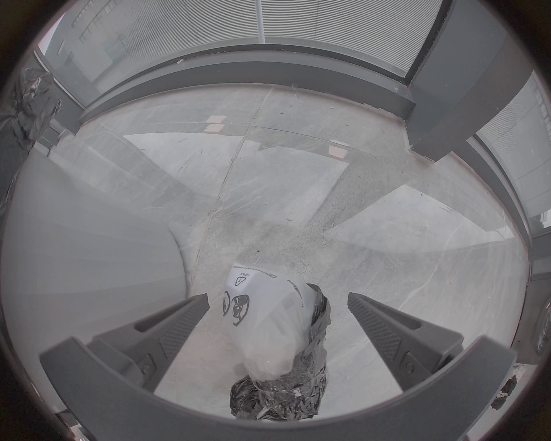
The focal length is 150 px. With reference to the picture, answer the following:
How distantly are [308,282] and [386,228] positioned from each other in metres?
0.120

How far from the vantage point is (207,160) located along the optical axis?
0.193m

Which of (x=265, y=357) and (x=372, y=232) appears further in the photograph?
(x=372, y=232)

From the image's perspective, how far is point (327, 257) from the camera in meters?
0.160

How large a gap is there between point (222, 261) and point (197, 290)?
0.170 ft

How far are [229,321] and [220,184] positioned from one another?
0.154 metres

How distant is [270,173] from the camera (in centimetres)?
18.2

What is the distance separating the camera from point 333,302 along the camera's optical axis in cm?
15.0

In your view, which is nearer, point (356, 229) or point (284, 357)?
point (284, 357)

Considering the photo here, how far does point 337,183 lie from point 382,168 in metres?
0.081

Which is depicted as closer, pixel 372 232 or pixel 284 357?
pixel 284 357

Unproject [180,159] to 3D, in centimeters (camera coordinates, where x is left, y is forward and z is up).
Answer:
(14.9, 20.1, 9.8)

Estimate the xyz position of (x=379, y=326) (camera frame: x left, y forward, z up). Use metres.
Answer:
(-0.051, 0.054, -0.051)

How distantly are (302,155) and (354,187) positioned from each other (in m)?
0.080

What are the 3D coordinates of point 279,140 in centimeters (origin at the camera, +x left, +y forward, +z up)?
(-0.7, 19.9, 11.7)

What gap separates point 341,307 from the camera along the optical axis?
14.8 centimetres

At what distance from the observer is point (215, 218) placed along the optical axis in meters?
0.175

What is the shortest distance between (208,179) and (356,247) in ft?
0.672

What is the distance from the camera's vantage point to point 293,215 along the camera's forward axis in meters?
0.171

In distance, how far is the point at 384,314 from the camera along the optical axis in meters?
0.056

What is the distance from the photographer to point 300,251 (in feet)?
0.536
